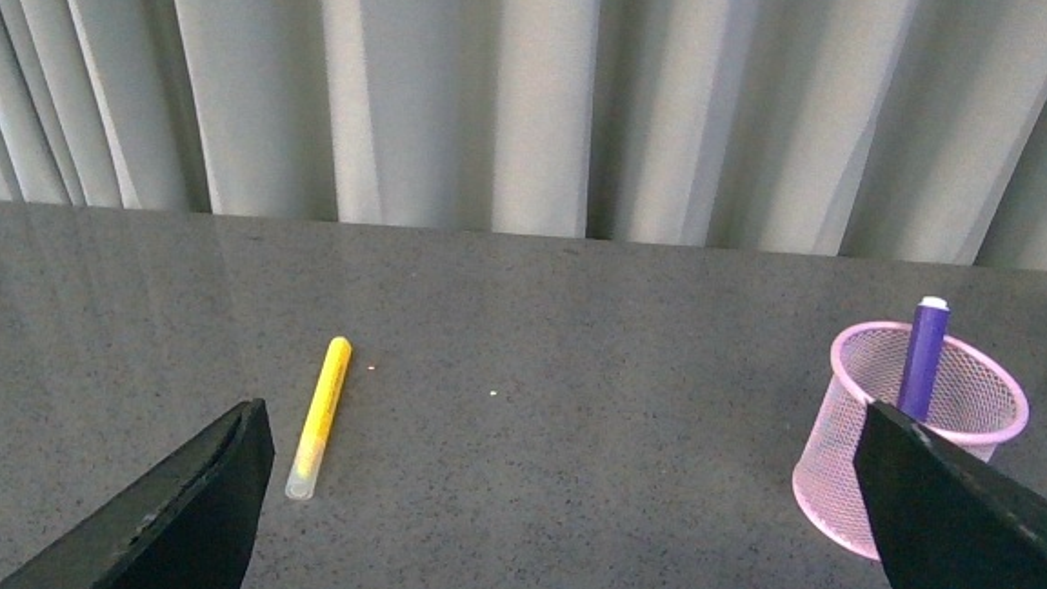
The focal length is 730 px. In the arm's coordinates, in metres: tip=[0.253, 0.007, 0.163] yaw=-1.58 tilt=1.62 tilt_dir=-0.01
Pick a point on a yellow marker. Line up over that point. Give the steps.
Yellow marker: at (302, 477)
Where the gripper would land: below the picture
Offset right in the picture: about -0.108 m
Offset up in the picture: about 0.232 m
Picture right, in the arm's axes = (cos(yaw), sin(yaw)) = (cos(-1.58), sin(-1.58)) = (-0.009, -1.000)
Picture up, in the arm's axes = (-sin(yaw), cos(yaw)) = (1.000, -0.009)
Move = offset right * picture right + offset up * picture up = -0.108 * (-0.009, -1.000) + 0.232 * (1.000, -0.009) = (0.233, 0.106) m
Target = tip + move = (0.253, 0.007) + (0.233, 0.106) = (0.486, 0.113) m
Distance to move = sqrt(0.233^2 + 0.106^2) = 0.256 m
Lined up to begin with (within 0.02 m)? 0.256 >= 0.02, so no
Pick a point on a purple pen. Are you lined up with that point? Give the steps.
Purple pen: at (929, 329)
Where the gripper would land: below the picture
Offset right in the picture: about 0.223 m
Offset up in the picture: about 0.239 m
Picture right, in the arm's axes = (cos(yaw), sin(yaw)) = (cos(-1.58), sin(-1.58)) = (-0.009, -1.000)
Picture up, in the arm's axes = (-sin(yaw), cos(yaw)) = (1.000, -0.009)
Move = offset right * picture right + offset up * picture up = 0.223 * (-0.009, -1.000) + 0.239 * (1.000, -0.009) = (0.237, -0.225) m
Target = tip + move = (0.253, 0.007) + (0.237, -0.225) = (0.490, -0.218) m
Distance to move = sqrt(0.237^2 + (-0.225)^2) = 0.327 m
Lined up (within 0.02 m)? 0.327 >= 0.02, so no
